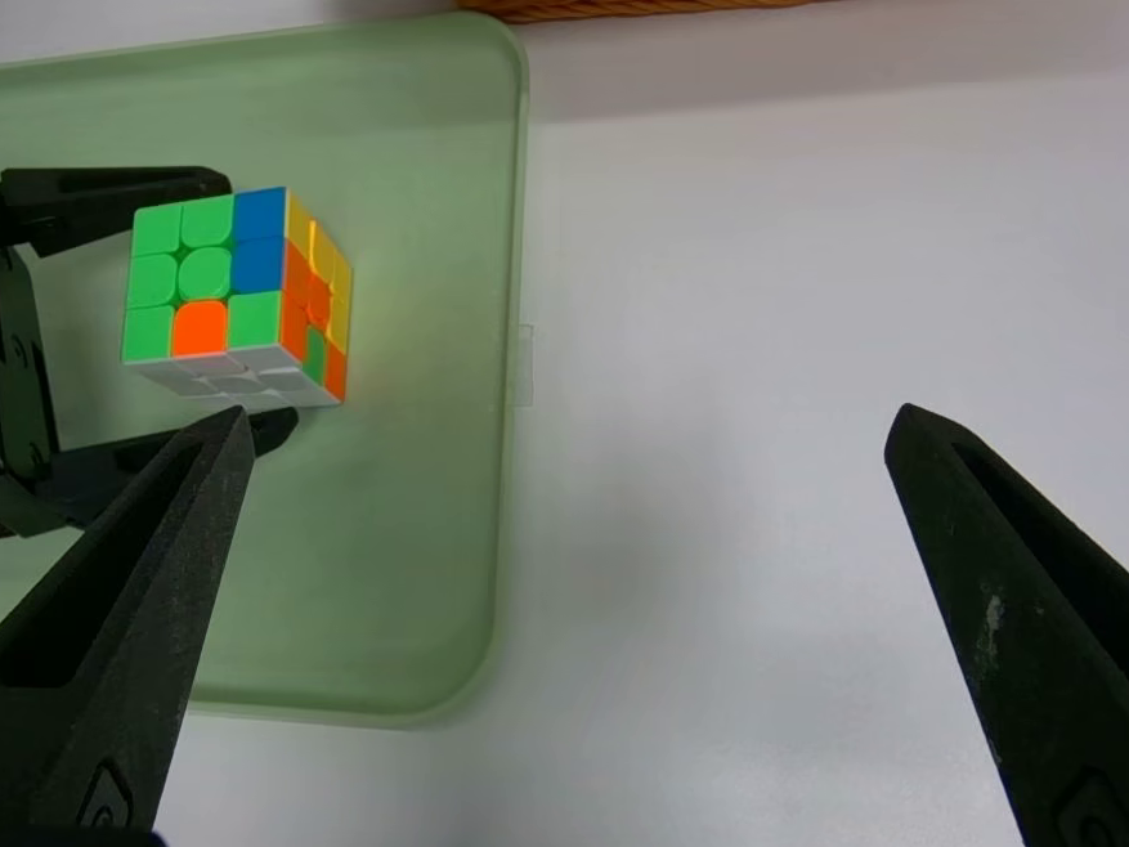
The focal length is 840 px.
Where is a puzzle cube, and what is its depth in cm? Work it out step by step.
Location: (238, 274)
Endpoints: (126, 291), (350, 304)
Size in the image = sqrt((350 - 126)**2 + (304 - 291)**2) = 224 px
True size ~ 7.6 cm
Depth = focal length * true size / size in the image = 840 * 7.6 / 224 = 28.5 cm
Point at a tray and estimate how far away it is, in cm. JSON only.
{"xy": [364, 113], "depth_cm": 34.0}
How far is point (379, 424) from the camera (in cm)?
30.5
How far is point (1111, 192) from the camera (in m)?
0.273
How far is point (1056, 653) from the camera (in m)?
0.076
